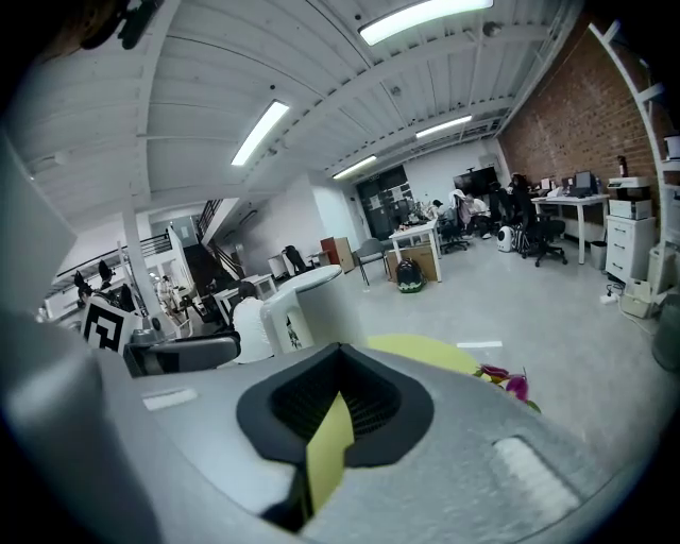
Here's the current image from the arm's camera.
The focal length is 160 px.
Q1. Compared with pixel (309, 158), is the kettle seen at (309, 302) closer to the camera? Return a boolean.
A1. True

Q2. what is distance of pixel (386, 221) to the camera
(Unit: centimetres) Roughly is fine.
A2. 468 centimetres

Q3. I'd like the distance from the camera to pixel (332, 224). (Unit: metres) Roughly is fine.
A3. 3.93 metres

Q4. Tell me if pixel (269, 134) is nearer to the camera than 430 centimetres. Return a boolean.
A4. True

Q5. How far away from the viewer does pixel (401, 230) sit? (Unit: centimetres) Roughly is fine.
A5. 221 centimetres

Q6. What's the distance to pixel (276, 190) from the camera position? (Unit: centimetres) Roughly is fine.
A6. 380 centimetres

